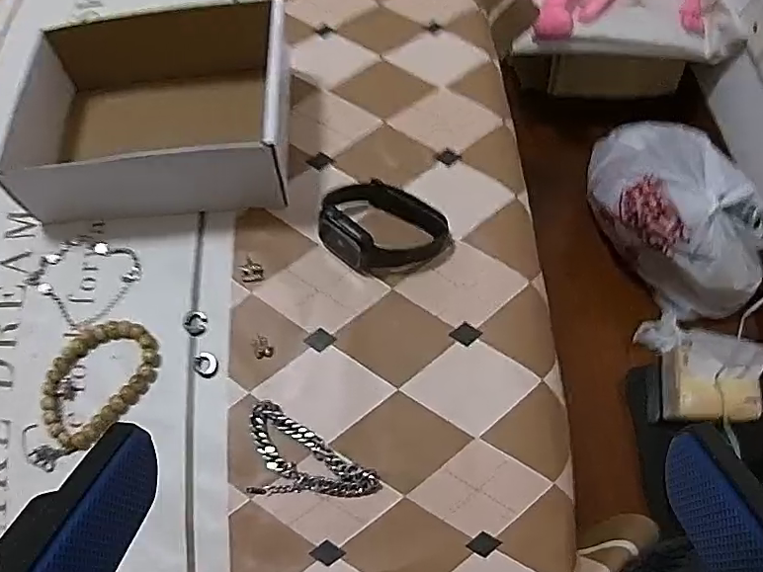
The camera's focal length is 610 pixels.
Scanned at equal distance, which of the box at <155, 110> or the black smartwatch would fill more pixels of a time-of-flight sensor's image?
the box
At the same distance, could all of the box at <155, 110> be captured in a frame sized to just contain the black smartwatch?
no
